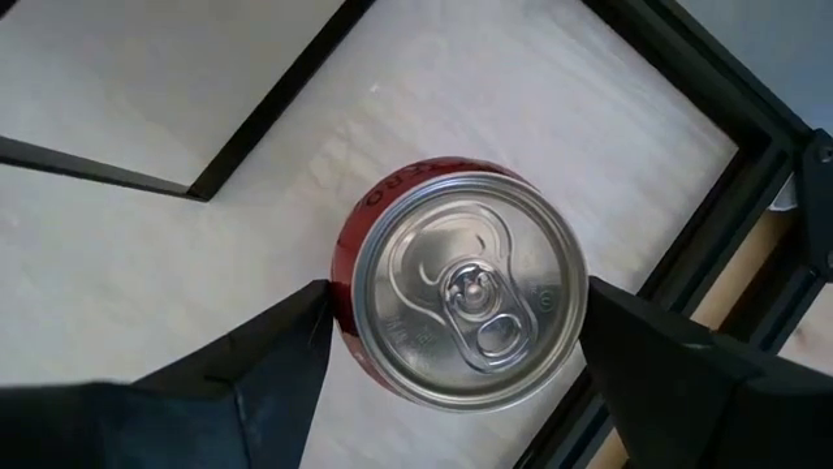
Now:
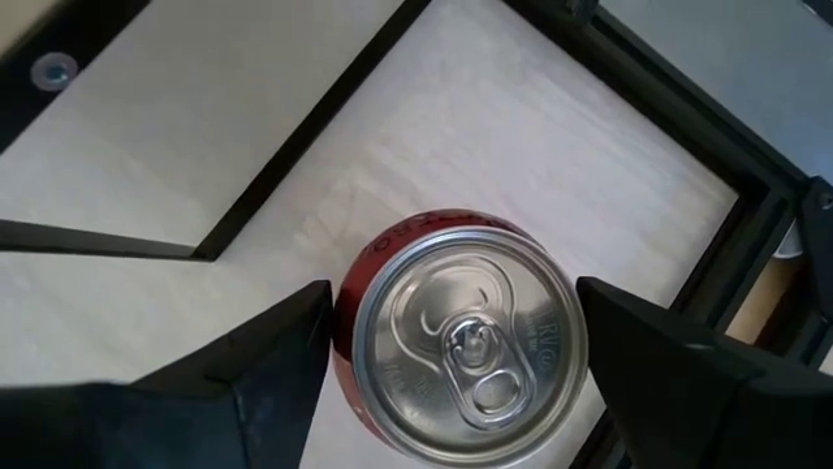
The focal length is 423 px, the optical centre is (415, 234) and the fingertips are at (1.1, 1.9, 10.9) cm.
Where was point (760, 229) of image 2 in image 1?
[759, 179]
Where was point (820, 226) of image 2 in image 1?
[818, 179]
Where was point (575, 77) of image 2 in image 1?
[582, 21]
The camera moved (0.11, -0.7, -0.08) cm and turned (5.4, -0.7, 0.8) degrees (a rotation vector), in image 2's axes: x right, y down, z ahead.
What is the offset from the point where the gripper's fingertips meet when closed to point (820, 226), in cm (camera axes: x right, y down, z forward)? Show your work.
Match in image 1: (818, 179)
Lens distortion: small
Corrected for the turn = (818, 179) rotated by (-5.4, 0.7, -0.8) degrees = (824, 213)
Parallax in y = 213 - 226 = -13 px
Pixels from centre = 213 - 234 = -21 px
Depth = (focal length * move down - pixels from centre * move ahead) / parallax = (423 * (-0.7) - (-21) * (-0.08)) / (-13) = (-296.1 - 1.68) / (-13) = -297.78 / (-13) = 22.9 cm
Right of the camera: about 22.2 cm
Down from the camera: about -0.4 cm
Offset = (right, down, depth) - fingertips = (22.2, -0.4, 22.9) - (1.1, 1.9, 10.9) = (21.1, -2.3, 12.0) cm
Between the fingers? no
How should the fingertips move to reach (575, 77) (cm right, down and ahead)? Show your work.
Match in image 1: (582, 21)
Lens distortion: small, but the shift is too small to rely on once the turn is undone
Estimated depth: about 23.1 cm
Right of the camera = (x - centre x) * depth / focal length = (575 - 415) * 23.1 / 423 = 8.7 cm
Down from the camera = (y - centre y) * depth / focal length = (77 - 234) * 23.1 / 423 = -8.6 cm
Offset = (right, down, depth) - fingertips = (8.7, -8.6, 23.1) - (1.1, 1.9, 10.9) = (7.6, -10.5, 12.2) cm
Between the fingers? no
